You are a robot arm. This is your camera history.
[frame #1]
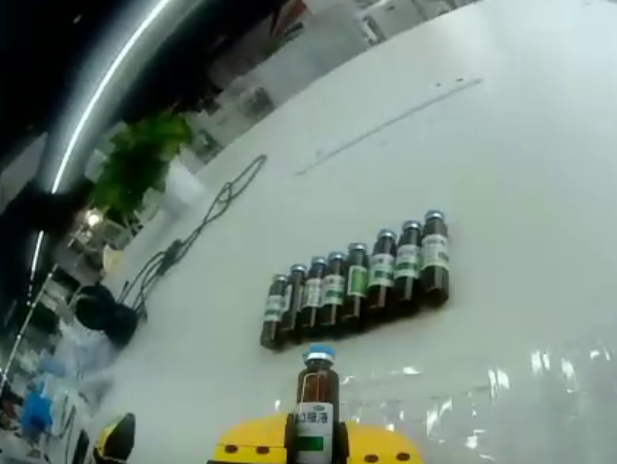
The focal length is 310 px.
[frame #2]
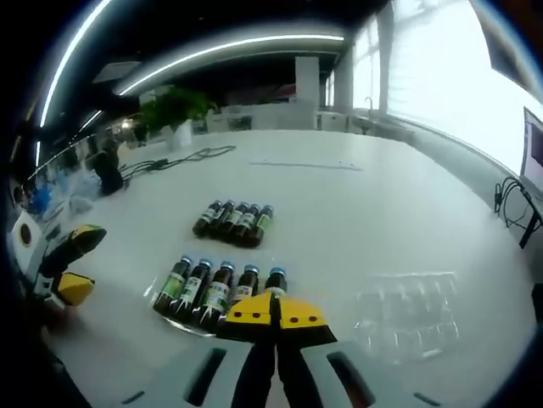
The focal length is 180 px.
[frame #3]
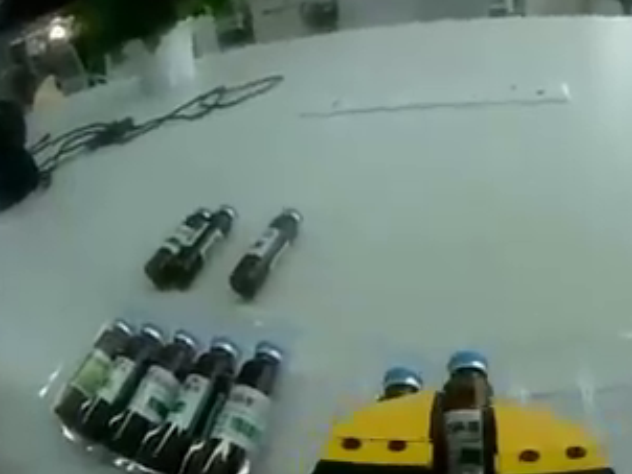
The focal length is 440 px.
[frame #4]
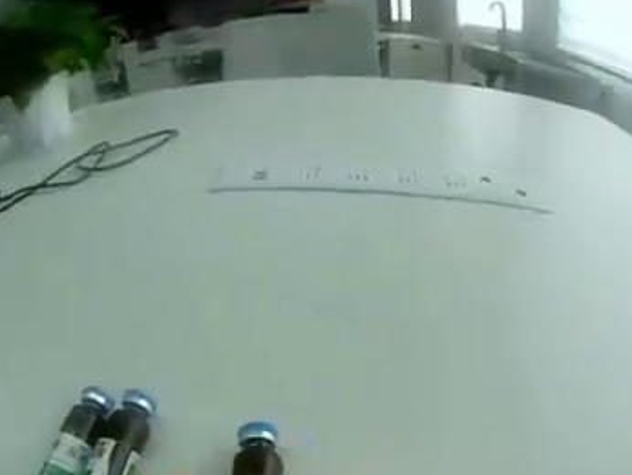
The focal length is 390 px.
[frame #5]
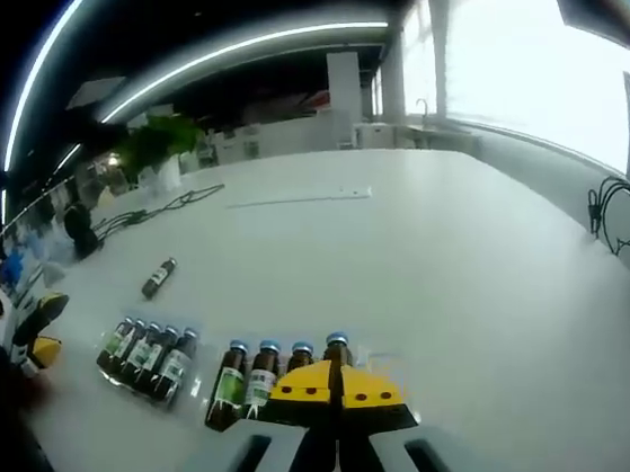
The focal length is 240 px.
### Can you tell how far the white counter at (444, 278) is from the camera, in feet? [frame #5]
0.7

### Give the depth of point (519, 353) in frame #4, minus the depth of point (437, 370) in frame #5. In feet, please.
0.1

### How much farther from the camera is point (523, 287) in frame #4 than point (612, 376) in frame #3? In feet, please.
0.2

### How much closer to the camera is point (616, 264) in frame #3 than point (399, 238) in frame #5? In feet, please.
0.3

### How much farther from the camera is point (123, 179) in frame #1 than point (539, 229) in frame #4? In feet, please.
1.5

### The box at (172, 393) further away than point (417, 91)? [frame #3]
Nope.

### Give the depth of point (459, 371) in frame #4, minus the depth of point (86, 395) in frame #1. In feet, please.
-0.9

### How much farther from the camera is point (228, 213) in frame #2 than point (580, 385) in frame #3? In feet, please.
0.3

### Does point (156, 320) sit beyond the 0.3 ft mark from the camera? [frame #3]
Yep.

